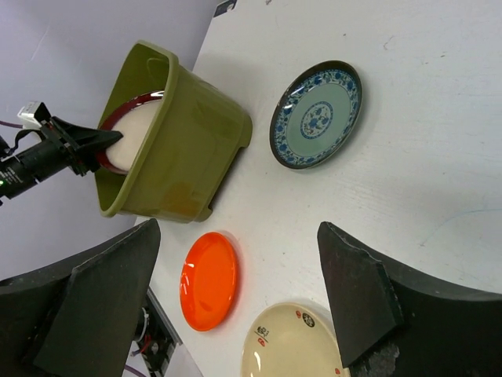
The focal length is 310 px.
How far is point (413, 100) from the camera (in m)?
0.316
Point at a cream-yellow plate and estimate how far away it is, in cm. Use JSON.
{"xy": [294, 345], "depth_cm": 34.0}
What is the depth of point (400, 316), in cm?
6.7
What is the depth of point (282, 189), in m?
0.431
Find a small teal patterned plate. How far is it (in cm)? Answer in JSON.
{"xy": [315, 115], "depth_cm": 41.4}
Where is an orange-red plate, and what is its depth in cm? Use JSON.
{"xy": [209, 280], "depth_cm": 49.6}
